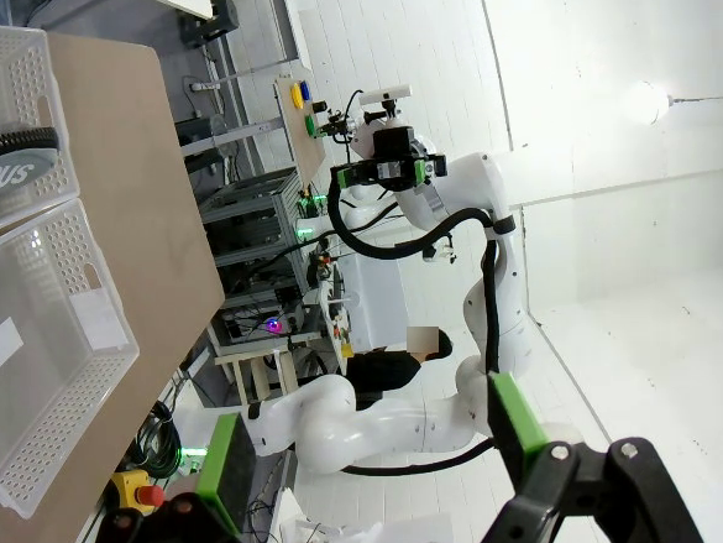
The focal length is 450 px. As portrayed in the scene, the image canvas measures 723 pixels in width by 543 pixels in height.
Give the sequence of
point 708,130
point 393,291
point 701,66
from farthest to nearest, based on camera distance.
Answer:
point 708,130, point 701,66, point 393,291

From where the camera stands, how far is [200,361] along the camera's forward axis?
246.2 cm

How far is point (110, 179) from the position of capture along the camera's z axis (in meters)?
0.625

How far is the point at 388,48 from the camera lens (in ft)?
12.404

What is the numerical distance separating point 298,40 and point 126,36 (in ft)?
4.764

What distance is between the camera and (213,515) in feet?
0.312

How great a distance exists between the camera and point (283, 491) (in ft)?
3.781

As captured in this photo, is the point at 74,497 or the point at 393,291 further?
the point at 393,291

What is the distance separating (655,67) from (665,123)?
581 mm

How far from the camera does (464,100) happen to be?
12.800 ft

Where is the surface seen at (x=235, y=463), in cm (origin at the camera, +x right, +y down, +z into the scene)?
(-3.7, 5.7, 12.2)

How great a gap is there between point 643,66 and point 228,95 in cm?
404.6

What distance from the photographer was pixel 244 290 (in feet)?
8.405

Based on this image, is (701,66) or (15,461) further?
(701,66)

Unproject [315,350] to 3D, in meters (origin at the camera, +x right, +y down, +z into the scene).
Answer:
(-0.271, 0.469, 2.630)

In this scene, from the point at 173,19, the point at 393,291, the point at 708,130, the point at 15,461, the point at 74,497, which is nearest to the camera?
the point at 15,461

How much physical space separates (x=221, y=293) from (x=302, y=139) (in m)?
1.571

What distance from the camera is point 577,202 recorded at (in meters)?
4.116

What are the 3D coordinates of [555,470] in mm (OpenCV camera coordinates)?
(45, 45, 89)

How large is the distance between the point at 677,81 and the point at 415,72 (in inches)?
107.88

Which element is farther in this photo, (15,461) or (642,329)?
(642,329)

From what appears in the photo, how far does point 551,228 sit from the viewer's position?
4.263 meters

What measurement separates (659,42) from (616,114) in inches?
37.46
